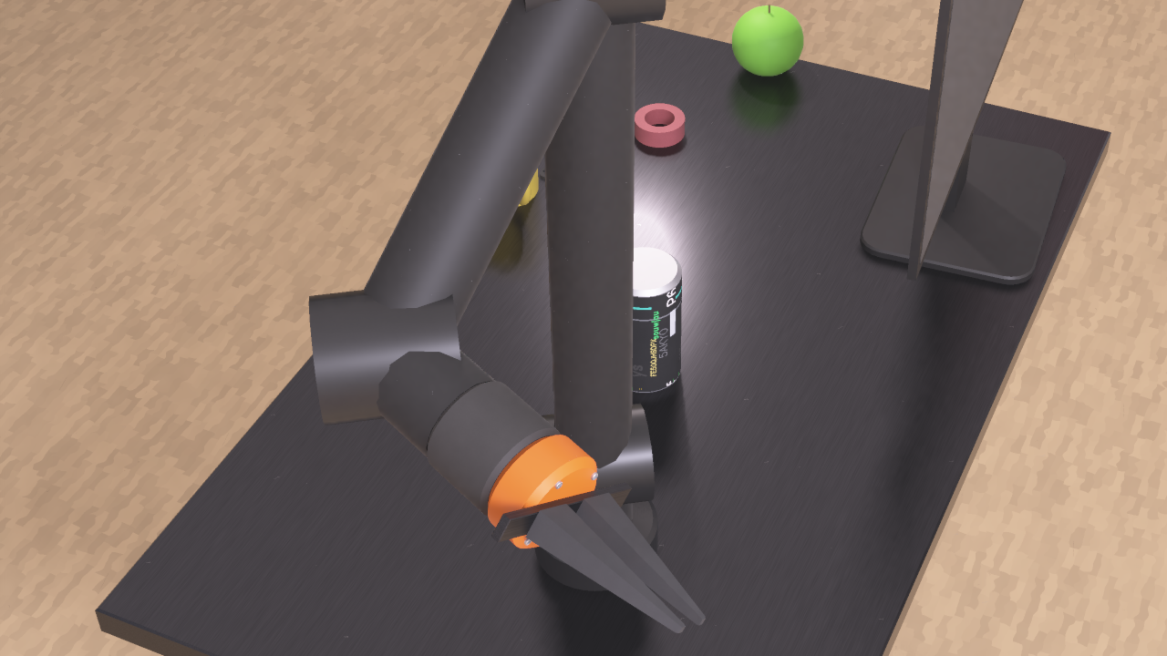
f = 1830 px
What distance is the can @ x=655, y=320 from the camera at? Approximately 159 cm
Of the spot at pixel x=446, y=130 and the monitor @ x=990, y=176, which sits deeper in the scene? The monitor @ x=990, y=176
How far does the spot at pixel x=959, y=247 lie from the point of view of this shot? Approximately 177 cm
what's the gap in depth from the spot at pixel x=171, y=446 to the spot at pixel x=318, y=147 Approximately 53 cm
